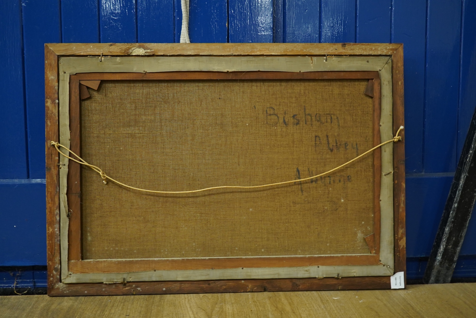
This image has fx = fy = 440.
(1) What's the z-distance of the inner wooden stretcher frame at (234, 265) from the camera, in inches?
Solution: Approximately 35.0 inches
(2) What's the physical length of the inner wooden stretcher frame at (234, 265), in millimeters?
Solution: Approximately 685 millimeters
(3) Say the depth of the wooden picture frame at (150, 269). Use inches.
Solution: Approximately 34.7 inches
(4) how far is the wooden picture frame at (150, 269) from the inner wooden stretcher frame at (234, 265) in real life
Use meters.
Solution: Approximately 0.167 meters
